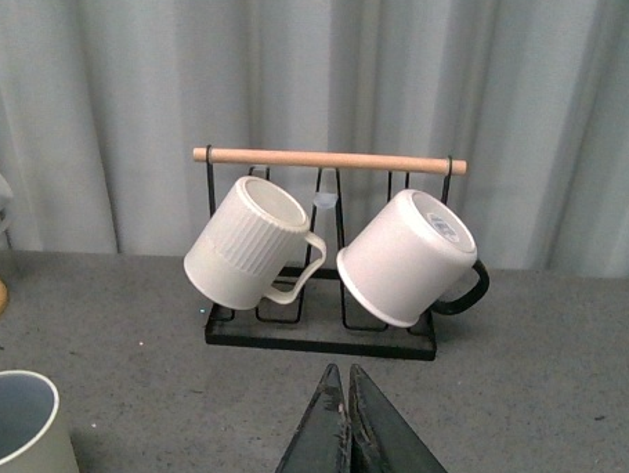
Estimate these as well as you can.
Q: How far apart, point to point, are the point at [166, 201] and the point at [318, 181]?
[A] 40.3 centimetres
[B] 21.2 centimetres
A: B
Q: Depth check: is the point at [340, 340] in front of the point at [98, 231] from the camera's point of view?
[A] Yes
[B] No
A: A
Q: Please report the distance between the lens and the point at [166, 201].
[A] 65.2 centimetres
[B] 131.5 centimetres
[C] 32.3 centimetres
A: A
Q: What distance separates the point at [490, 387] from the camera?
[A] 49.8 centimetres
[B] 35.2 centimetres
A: A
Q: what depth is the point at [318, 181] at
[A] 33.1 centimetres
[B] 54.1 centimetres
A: B
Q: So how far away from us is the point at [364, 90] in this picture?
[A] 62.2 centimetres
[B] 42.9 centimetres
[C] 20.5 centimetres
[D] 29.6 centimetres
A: A
